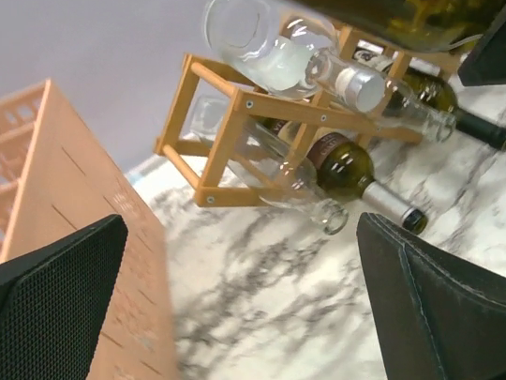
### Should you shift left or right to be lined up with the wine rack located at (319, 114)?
right

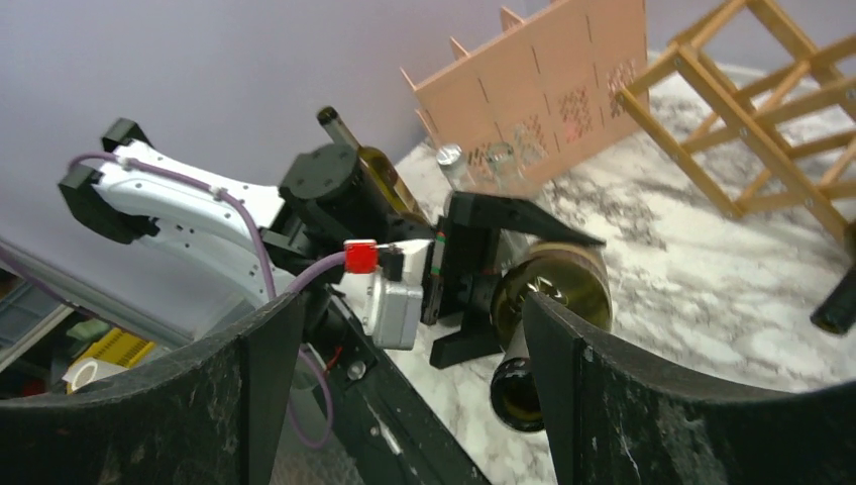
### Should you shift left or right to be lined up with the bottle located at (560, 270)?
right

